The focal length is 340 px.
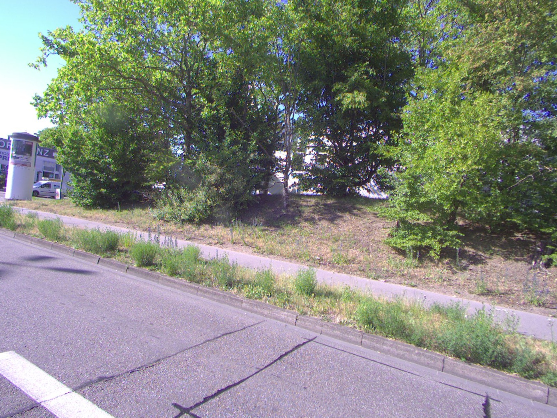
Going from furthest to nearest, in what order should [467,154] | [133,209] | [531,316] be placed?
[133,209] > [467,154] > [531,316]

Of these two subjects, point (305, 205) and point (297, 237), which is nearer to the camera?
point (297, 237)

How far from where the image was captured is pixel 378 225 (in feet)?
40.4

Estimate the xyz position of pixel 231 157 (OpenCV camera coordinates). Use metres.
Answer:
(-2.17, -2.27, 15.66)

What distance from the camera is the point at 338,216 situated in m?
13.2

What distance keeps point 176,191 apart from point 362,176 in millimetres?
9703

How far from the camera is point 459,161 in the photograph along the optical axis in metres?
9.48

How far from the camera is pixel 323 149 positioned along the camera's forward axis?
14.7 m

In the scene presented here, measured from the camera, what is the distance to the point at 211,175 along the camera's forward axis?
14576 millimetres

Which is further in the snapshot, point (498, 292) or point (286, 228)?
point (286, 228)

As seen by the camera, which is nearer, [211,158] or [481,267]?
[481,267]

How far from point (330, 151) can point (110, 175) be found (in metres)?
10.8

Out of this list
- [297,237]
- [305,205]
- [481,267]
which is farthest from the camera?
[305,205]

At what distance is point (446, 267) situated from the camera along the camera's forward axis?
9448 millimetres

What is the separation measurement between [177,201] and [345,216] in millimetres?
6882

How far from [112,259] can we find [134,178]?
9388 mm

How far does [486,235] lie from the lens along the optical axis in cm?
1073

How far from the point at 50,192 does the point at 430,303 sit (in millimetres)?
41592

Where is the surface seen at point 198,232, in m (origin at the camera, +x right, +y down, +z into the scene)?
(-2.98, 0.84, 12.70)

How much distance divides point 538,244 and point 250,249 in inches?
306

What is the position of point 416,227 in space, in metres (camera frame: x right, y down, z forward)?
(4.17, 0.56, 10.58)

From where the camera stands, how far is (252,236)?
12.0 meters

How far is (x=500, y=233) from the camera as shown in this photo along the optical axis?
35.7 ft
